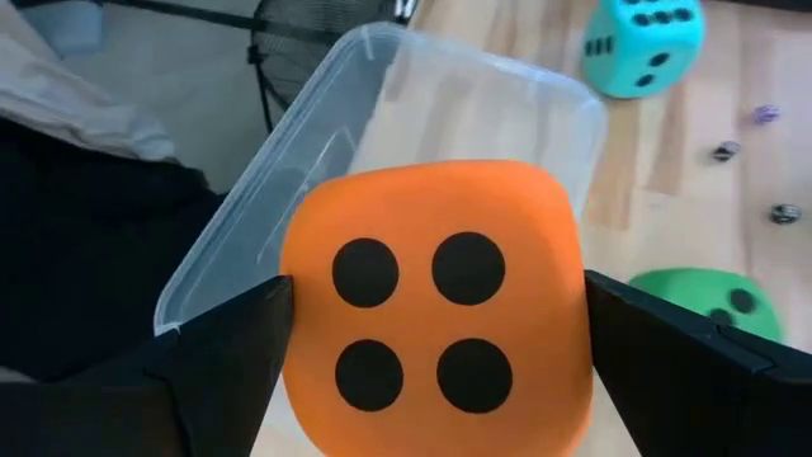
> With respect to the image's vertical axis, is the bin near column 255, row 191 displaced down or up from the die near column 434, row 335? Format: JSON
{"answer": "up"}
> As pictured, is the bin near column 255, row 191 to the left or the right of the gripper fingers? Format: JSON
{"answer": "left"}
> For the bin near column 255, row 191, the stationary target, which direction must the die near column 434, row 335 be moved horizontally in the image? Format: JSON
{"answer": "left"}
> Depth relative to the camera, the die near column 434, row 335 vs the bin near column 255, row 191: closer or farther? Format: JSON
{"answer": "closer"}
